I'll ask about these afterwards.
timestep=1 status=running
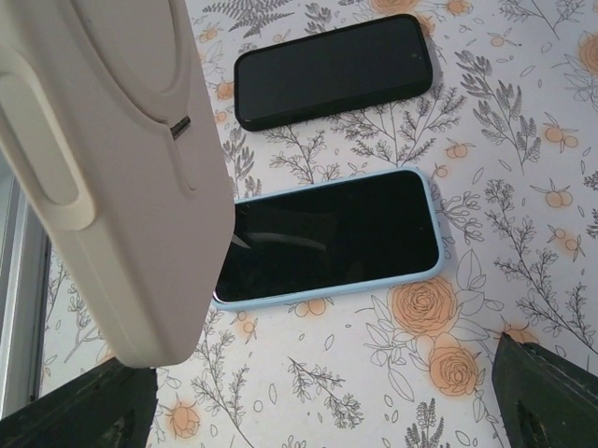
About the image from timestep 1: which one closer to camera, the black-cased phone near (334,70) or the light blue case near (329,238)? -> The light blue case
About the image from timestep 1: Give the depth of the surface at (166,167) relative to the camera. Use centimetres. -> About 9.1 centimeters
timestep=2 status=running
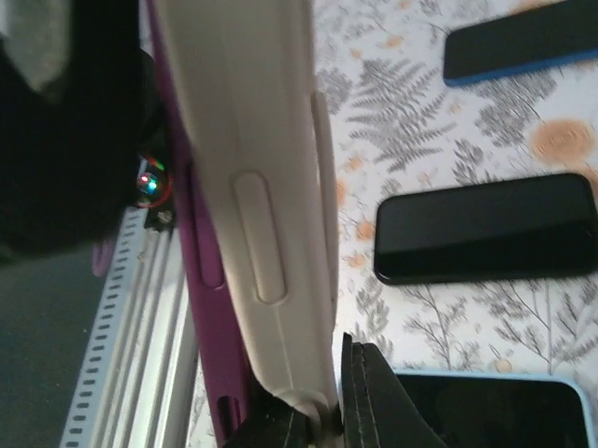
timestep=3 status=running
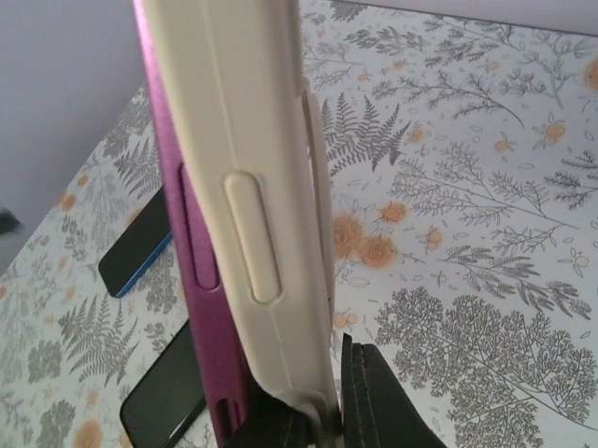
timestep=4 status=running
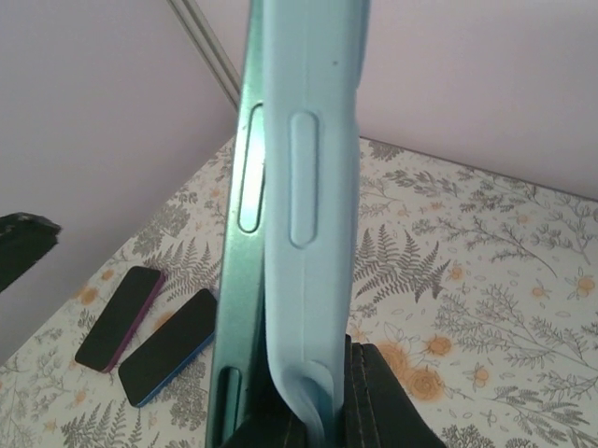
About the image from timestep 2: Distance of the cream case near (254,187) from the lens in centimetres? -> About 4.3 centimeters
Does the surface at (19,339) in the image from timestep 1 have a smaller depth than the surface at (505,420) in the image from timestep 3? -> No
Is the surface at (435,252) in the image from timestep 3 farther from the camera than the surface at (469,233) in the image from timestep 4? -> No
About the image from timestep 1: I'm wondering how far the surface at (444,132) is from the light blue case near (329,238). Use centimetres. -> About 11.2 centimeters
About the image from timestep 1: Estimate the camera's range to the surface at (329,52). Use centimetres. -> About 31.4 centimeters
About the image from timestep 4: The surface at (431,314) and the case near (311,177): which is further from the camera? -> The surface at (431,314)
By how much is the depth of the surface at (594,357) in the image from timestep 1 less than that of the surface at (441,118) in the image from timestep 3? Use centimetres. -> 17.0 centimeters
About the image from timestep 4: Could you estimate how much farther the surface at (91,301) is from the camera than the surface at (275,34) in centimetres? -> About 56.3 centimeters
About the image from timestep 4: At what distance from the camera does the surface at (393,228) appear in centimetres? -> About 47.9 centimeters
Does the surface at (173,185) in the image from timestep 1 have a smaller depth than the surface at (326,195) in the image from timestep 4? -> No
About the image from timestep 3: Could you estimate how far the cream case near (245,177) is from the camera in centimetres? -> About 4.2 centimeters
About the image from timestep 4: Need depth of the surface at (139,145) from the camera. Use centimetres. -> About 69.1 centimeters
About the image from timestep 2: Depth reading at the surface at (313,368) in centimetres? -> About 5.8 centimeters
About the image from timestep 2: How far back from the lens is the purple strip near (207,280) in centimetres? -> About 5.6 centimeters
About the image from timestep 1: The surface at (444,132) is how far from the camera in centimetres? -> About 27.5 centimeters
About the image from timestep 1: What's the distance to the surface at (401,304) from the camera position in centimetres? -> About 23.9 centimeters
